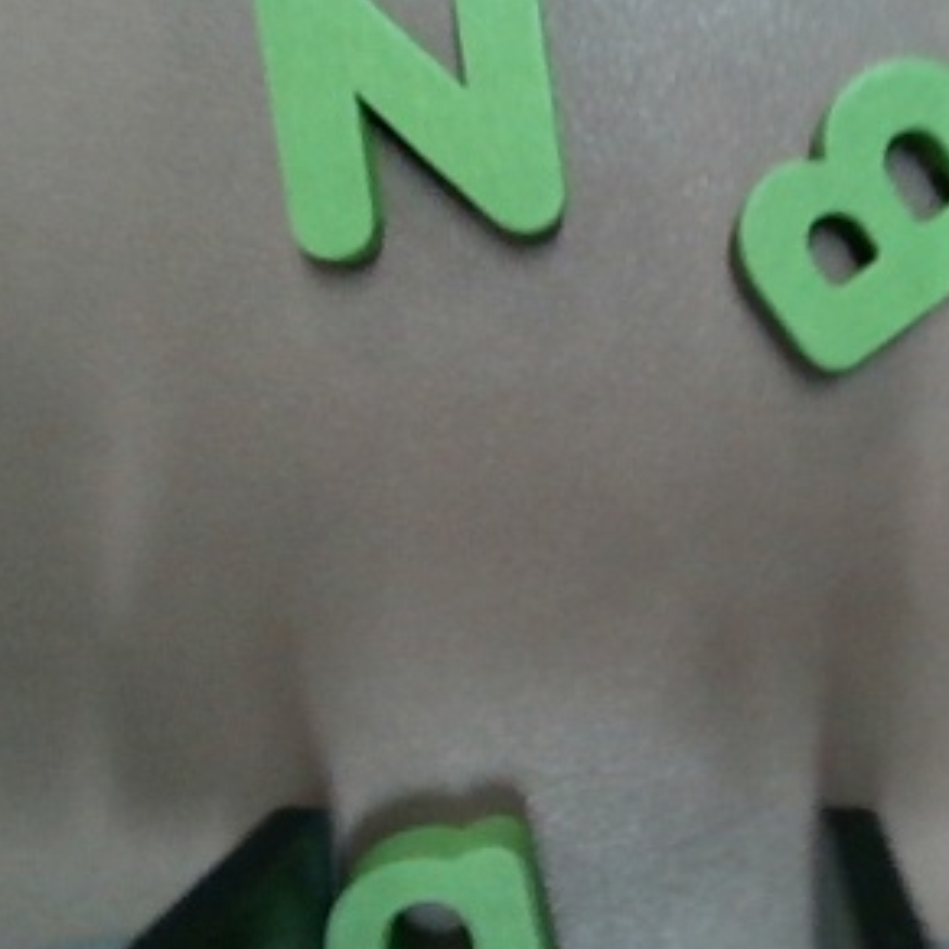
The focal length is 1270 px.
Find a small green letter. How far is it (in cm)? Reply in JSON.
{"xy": [914, 109], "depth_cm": 13.4}
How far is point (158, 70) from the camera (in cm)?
13.7
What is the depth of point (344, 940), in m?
0.144
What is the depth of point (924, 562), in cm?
14.8
